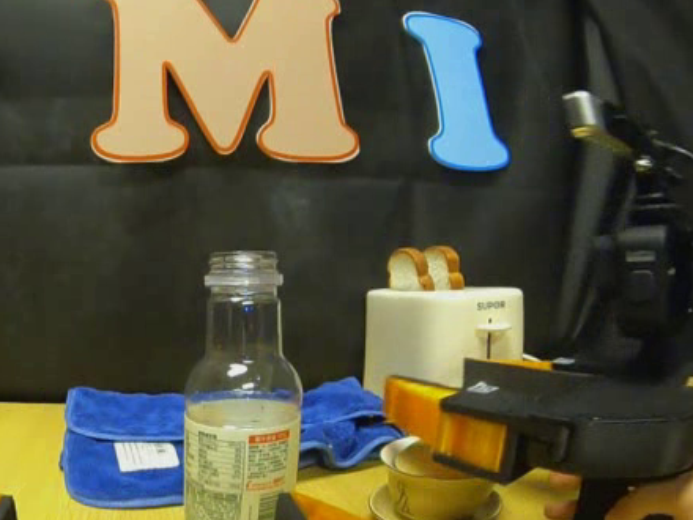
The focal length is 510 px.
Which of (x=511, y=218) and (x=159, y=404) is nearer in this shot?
(x=159, y=404)

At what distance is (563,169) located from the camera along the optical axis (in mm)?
791

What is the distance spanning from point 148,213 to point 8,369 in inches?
11.59

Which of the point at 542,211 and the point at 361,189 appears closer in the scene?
the point at 361,189

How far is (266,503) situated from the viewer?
23.4 cm

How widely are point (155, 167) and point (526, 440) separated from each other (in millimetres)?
507

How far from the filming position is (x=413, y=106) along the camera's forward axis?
28.02 inches

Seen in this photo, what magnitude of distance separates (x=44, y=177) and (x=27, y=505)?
420 mm

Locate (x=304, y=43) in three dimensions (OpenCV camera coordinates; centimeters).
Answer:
(-3.2, -32.6, 62.4)

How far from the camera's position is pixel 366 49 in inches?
26.61

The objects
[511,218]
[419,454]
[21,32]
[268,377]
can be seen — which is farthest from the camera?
[511,218]

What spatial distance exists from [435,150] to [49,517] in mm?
683

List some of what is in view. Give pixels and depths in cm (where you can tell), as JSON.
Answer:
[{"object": "teacup", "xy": [433, 486], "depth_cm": 28.4}, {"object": "water bottle", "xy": [240, 424]}]

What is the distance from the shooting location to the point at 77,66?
1.664 ft

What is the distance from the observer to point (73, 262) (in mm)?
526

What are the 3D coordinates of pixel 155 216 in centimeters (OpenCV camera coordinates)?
(-22.1, -5.9, 55.5)

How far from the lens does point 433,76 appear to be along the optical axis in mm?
726

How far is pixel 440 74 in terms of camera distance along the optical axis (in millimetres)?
731
